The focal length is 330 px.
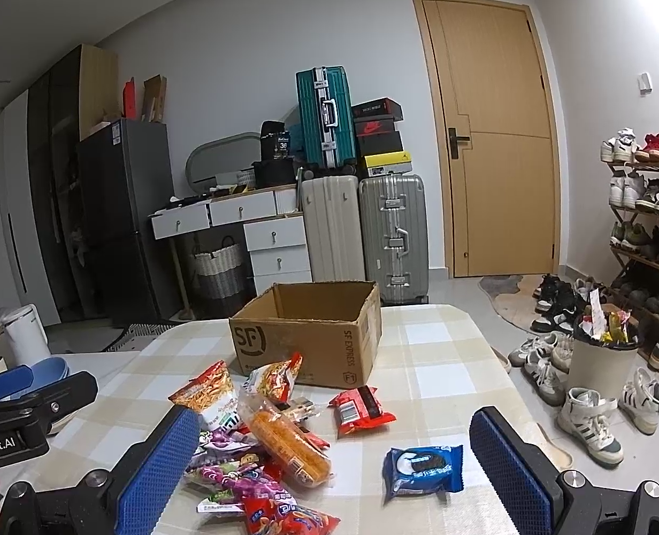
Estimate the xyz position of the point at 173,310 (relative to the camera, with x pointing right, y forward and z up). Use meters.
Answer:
(-1.229, 2.354, -0.306)

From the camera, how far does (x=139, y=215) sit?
2085 millimetres

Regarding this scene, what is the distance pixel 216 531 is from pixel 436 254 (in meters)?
2.543

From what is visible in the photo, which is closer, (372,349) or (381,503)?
(381,503)

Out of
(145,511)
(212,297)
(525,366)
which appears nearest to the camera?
(145,511)

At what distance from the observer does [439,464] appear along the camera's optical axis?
254 mm

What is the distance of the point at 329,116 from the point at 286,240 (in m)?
0.815

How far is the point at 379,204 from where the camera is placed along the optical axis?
1.871 m

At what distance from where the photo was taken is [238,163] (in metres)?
2.377

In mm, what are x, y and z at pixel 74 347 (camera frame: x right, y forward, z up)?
(-2081, 2013, -554)

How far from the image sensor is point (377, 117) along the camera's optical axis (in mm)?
1969

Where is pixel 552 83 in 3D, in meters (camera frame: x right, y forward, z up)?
(1.971, 2.121, 1.786)

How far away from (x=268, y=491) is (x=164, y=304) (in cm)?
236.6

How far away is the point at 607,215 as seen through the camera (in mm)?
1781

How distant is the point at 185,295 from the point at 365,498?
234.0 cm

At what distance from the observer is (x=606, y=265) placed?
5.984ft

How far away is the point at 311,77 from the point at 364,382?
1.933 metres

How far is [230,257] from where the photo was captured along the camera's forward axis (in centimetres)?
214.6

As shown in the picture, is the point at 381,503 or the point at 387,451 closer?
the point at 381,503

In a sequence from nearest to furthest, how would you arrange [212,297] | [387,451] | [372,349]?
[387,451] < [372,349] < [212,297]

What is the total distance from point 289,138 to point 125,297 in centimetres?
172.8

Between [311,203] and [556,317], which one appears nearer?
[556,317]

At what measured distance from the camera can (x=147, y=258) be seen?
214.9cm
